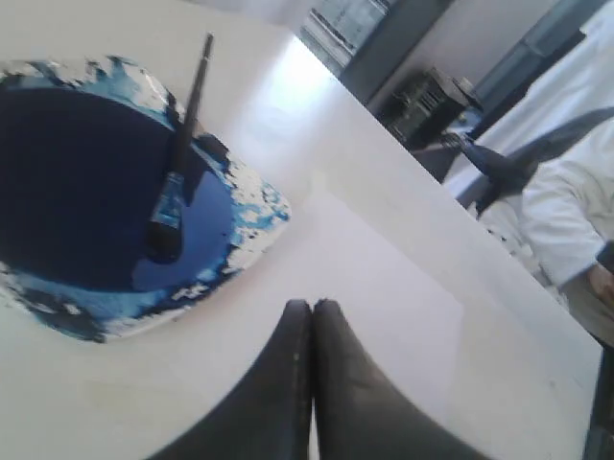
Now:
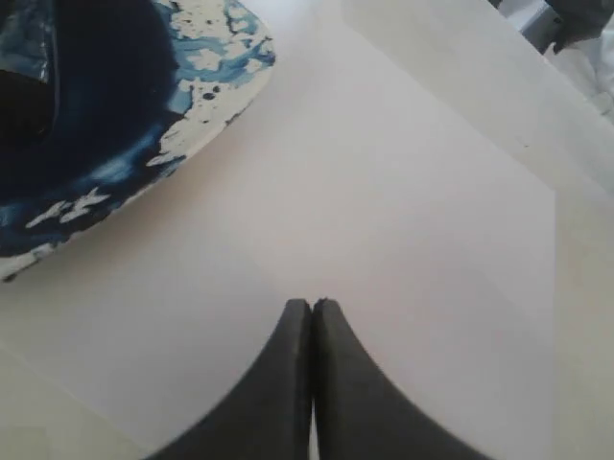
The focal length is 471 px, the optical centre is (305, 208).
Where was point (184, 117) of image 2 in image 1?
[239, 248]
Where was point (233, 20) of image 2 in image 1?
[266, 195]
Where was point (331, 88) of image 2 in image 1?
[319, 232]
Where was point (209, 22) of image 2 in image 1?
[252, 195]
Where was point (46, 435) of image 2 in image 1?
[184, 392]
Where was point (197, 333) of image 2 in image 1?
[246, 360]
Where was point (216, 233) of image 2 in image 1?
[254, 311]
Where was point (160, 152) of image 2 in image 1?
[229, 266]
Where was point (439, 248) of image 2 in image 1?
[383, 334]
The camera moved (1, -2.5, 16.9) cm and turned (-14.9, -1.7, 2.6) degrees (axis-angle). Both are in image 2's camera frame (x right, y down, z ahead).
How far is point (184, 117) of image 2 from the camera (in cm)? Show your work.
In image 1: (239, 248)
Lens distortion: small
Without the rotation = (239, 248) rotated by (14.9, 1.7, -2.6) degrees = (252, 127)
Disparity in x = 252 − 184 = 68 px
Pixels from centre = 252 − 305 = -53 px
Depth = (focal length × move right − pixels from centre × move ahead) ÷ disparity = (471 × 1 − (-53) × 16.9) ÷ 68 = (471 − (-895.7)) ÷ 68 = 1366.7 ÷ 68 = 20.1 cm
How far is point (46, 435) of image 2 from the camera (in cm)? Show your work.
In image 1: (184, 392)
Lens distortion: small
Without the rotation = (184, 392) rotated by (14.9, 1.7, -2.6) degrees = (211, 265)
Disparity in y = 265 − 435 = -170 px
Pixels from centre = 265 − 208 = 57 px
Depth = (focal length × move down − pixels from centre × move ahead) ÷ disparity = (471 × (-2.5) − 57 × 16.9) ÷ (-170) = (-1177.5 − 963.3) ÷ (-170) = -2140.8 ÷ (-170) = 12.6 cm
